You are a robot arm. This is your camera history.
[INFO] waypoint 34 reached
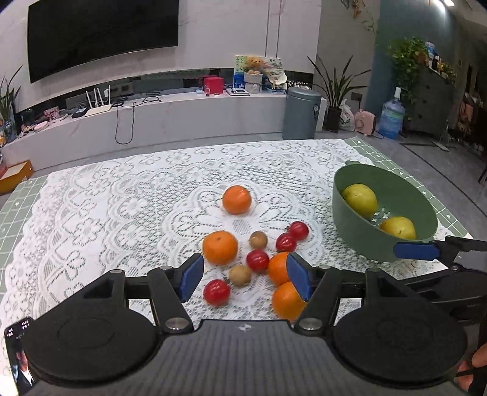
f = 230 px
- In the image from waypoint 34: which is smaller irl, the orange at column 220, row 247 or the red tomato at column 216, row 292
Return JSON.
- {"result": "red tomato"}
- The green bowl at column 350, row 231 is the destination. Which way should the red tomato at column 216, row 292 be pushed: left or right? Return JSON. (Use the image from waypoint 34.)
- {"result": "right"}
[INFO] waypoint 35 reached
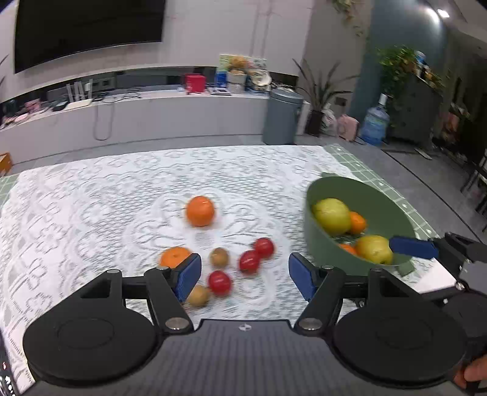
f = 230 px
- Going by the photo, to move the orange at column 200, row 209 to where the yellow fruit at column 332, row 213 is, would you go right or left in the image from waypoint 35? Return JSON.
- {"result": "right"}
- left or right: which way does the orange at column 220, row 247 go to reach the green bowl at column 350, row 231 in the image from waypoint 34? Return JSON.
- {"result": "right"}
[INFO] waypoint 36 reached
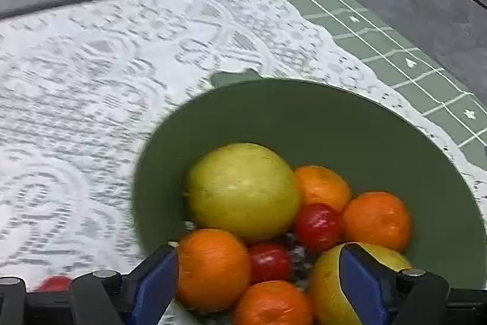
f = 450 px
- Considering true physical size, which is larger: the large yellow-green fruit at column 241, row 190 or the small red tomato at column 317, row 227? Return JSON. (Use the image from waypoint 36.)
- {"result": "large yellow-green fruit"}
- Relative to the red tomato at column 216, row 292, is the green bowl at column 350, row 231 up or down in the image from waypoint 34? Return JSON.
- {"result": "up"}
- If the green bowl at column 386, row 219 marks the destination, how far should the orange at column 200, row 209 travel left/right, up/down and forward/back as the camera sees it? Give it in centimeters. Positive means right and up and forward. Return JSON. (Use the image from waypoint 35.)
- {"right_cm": 31.9, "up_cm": -1.9, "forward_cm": 2.1}
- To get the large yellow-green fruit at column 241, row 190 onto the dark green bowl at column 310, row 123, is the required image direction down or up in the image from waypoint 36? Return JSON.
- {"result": "up"}
